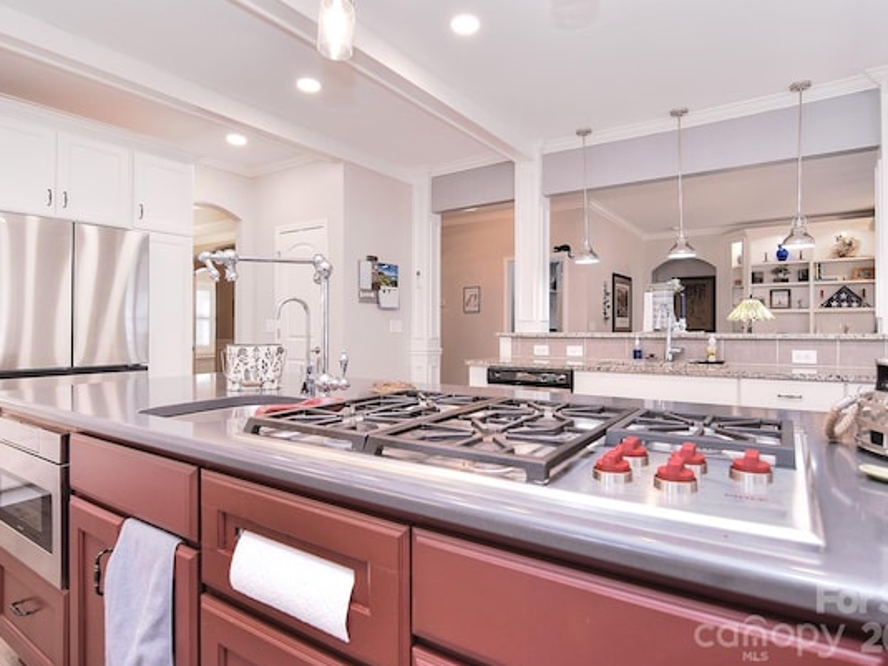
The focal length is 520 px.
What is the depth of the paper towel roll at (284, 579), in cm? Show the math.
Edges: (230, 560), (349, 606)
Real size: about 19.5 cm
Apparent size = sqrt((349 - 230)^2 + (606 - 560)^2) = 128 px
Distance = focal length * real size / apparent size = 520 * 19.5 / 128 = 79.2 cm
